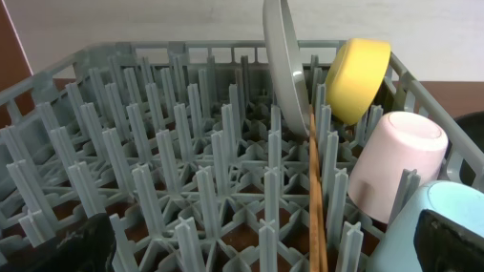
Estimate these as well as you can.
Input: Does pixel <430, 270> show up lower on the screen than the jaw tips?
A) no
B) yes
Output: B)
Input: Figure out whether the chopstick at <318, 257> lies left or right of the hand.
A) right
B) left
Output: A)
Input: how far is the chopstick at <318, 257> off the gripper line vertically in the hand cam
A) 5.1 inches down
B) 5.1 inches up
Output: A)
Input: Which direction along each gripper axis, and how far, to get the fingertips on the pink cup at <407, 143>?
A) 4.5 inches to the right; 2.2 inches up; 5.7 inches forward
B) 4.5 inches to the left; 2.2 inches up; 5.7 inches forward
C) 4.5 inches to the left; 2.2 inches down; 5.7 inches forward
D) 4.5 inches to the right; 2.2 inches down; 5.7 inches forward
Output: D)
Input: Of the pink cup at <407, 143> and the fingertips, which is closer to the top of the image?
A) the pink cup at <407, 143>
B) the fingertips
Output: A)
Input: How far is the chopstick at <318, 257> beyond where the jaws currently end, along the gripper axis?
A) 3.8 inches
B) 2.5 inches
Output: A)
